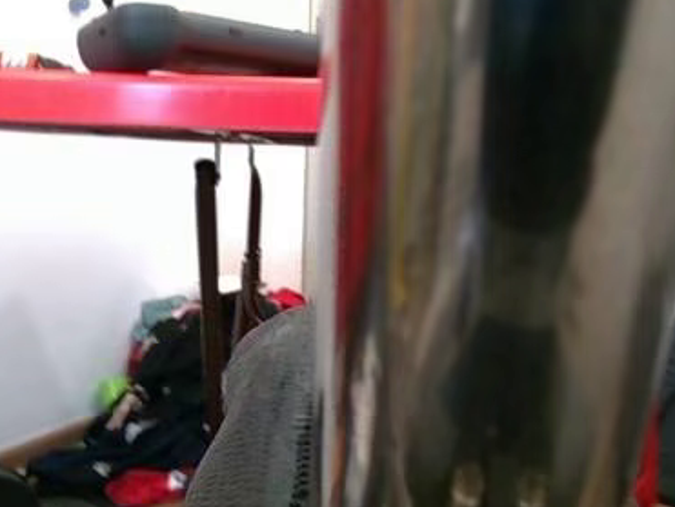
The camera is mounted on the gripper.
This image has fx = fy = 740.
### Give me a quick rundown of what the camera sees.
A shiny, reflective metal surface fills the right side up close and out of focus. On the left there's a red shelf or beam with a dark grey object on top and dark strap-like items hanging from hooks below. A pile of clothes or fabric sits against a white wall behind a grey mesh-textured object.

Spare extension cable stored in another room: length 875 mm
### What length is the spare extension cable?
The spare extension cable is 875 mm long.

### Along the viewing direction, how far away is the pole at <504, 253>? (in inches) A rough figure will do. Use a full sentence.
The pole at <504, 253> sits 2 in from the camera.

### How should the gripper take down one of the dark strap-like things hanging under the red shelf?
Grip it near the top and lift it gently off its hook rather than pulling straight down.

